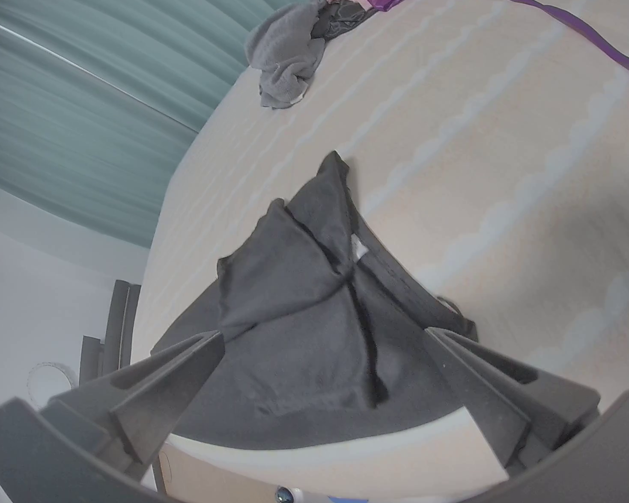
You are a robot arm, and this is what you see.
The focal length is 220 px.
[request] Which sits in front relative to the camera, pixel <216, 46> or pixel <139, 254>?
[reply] Pixel <216, 46>.
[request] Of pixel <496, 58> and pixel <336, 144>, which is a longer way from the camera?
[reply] Pixel <336, 144>.
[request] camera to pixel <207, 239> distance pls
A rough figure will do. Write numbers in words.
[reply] Four hundred one millimetres.
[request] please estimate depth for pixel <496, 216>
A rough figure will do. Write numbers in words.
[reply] One hundred seven millimetres.
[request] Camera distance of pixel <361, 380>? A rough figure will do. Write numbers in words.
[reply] One hundred twenty-five millimetres.
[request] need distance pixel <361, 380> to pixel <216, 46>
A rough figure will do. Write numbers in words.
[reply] One thousand seven hundred fourteen millimetres.
